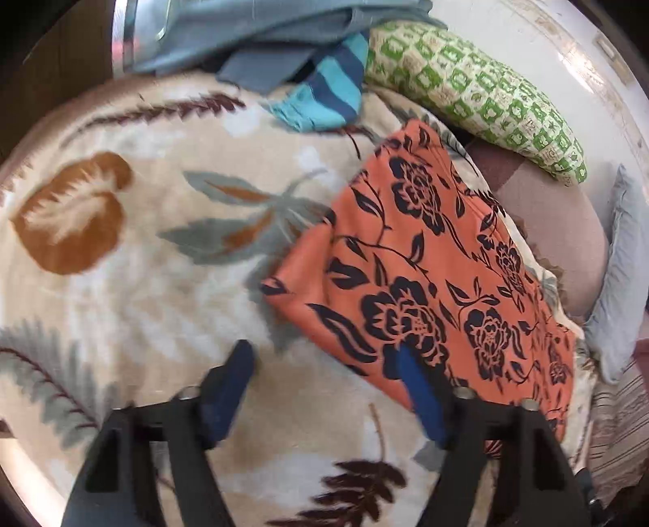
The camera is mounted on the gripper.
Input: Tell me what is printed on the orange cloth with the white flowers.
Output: The flowers on the orange cloth are black, not white, and they are printed along with black leaves and curling stems.
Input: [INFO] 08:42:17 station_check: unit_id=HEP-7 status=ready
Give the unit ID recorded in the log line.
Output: The unit ID is HEP-7.
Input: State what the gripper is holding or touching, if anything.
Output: The gripper's fingers are open with nothing held between them, though whether they touch the fabric below isn't clear.
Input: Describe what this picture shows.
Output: Two dark gripper fingers reach over a beige blanket with a leaf pattern, on which lie an orange cloth with black flowers and some blue fabric, with several pillows or cushions nearby.
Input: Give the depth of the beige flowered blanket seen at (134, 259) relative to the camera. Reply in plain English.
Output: The camera is 0.124m from the beige flowered blanket seen at (134, 259).
